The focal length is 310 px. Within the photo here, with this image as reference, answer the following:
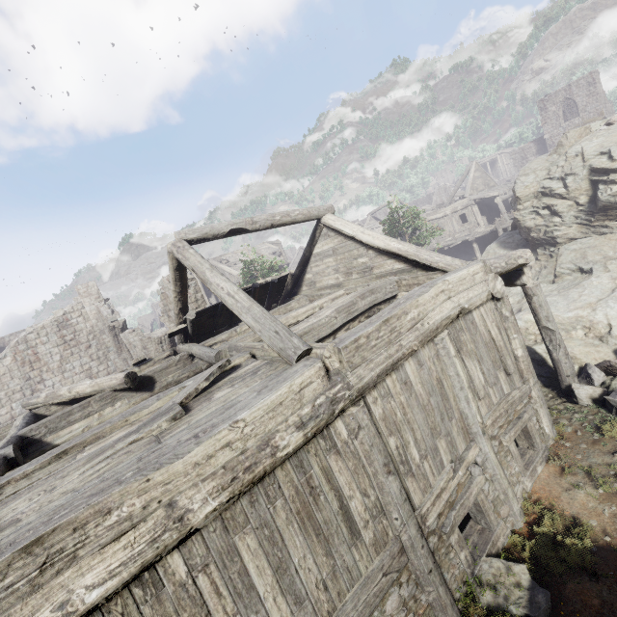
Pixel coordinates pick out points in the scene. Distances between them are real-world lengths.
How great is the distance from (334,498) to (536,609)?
3.90m

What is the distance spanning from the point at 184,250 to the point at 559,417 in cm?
1054

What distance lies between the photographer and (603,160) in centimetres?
1159

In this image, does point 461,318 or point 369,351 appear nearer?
point 369,351

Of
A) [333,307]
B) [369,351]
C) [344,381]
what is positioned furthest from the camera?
[333,307]

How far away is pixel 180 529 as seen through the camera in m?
3.07

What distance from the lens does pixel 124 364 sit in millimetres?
22344

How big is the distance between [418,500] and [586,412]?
243 inches

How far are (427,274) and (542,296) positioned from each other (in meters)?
3.27

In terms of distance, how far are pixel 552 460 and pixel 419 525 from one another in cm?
451

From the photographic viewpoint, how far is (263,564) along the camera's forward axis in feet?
11.7

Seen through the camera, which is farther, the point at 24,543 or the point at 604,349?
the point at 604,349

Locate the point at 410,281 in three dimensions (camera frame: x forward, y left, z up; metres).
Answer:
(8.09, -2.67, 0.70)

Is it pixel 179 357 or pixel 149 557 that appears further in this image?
pixel 179 357

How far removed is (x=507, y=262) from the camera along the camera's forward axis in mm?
7137

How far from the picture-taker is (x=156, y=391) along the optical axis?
29.1ft

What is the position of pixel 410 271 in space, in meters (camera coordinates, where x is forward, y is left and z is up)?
(8.16, -2.69, 0.98)

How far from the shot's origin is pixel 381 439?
181 inches

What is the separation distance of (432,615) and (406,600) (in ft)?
2.35

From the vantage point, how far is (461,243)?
28891mm

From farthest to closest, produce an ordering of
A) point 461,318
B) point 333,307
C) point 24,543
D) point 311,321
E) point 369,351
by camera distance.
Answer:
point 333,307
point 311,321
point 461,318
point 369,351
point 24,543

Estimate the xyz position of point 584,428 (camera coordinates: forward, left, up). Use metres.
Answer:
(7.48, -6.70, -2.91)

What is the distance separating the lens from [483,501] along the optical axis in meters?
5.75
